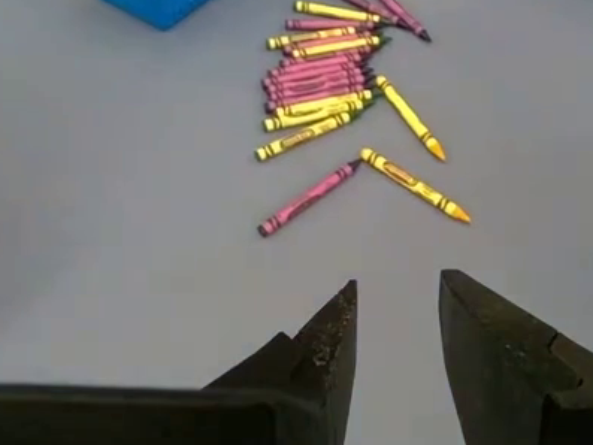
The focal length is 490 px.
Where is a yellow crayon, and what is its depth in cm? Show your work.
Pixel: (399, 175)
Opposite edges: (362, 152), (469, 220)
Apparent span = √((469 − 362)² + (220 − 152)²) = 127 px
Real span ≈ 9.0 cm
Depth = focal length × real span / apparent span = 490 × 9.0 / 127 = 34.7 cm
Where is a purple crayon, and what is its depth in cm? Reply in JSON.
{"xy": [299, 205], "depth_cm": 32.5}
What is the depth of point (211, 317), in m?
0.29
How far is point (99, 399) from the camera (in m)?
0.04
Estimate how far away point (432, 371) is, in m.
0.28
